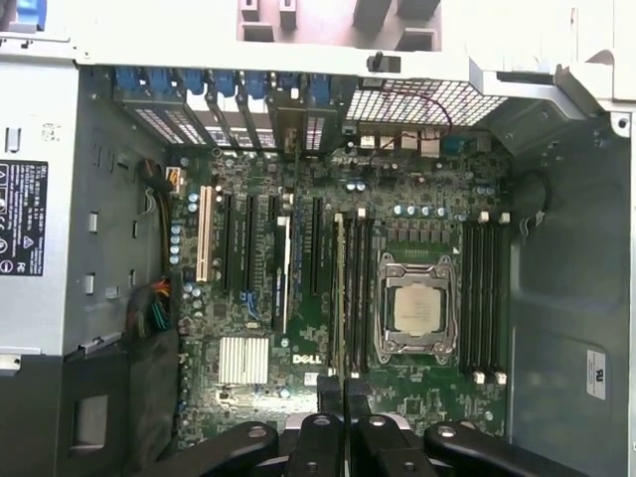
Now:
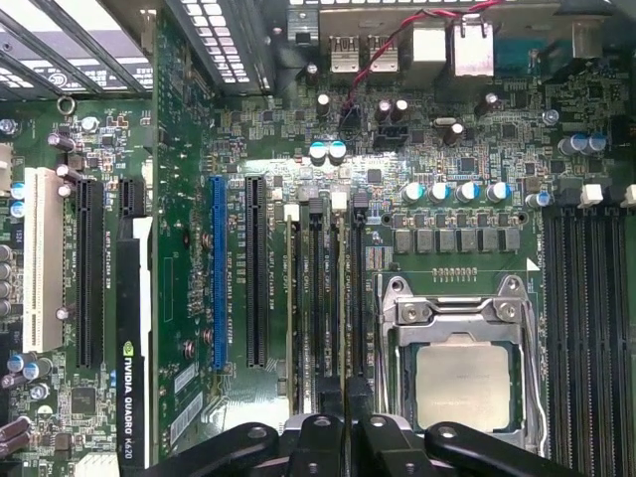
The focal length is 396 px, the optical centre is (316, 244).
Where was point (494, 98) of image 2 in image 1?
[440, 165]
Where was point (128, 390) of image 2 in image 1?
[278, 287]
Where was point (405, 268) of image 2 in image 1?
[391, 249]
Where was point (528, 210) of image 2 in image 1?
[455, 222]
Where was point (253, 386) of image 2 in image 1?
[310, 305]
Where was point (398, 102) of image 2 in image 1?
[393, 165]
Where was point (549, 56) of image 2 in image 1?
[470, 144]
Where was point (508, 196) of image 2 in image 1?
[445, 215]
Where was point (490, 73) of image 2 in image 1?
[437, 156]
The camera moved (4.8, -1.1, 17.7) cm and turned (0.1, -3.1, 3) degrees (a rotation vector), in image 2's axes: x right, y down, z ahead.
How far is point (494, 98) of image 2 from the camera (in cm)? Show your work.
In image 1: (440, 165)
Lens distortion: small
Corrected for the turn = (440, 165) rotated by (-0.1, 3.1, -3) degrees = (459, 157)
Parallax in y = 157 − 98 = 59 px
Pixels from centre = 157 − 244 = -87 px
Depth = (focal length × move down − pixels from centre × move ahead) / parallax = (396 × (-1.1) − (-87) × 17.7) / 59 = (-435.6 − (-1539.9)) / 59 = 1104.3 / 59 = 18.7 cm
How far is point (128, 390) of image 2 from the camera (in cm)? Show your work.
In image 1: (278, 287)
Lens distortion: small
Corrected for the turn = (278, 287) rotated by (-0.1, 3.1, -3) degrees = (302, 289)
Parallax in x = 302 − 128 = 174 px
Pixels from centre = 302 − 316 = -14 px
Depth = (focal length × move right − pixels from centre × move ahead) / parallax = (396 × 4.8 − (-14) × 17.7) / 174 = (1900.8 − (-247.8)) / 174 = 2148.6 / 174 = 12.3 cm
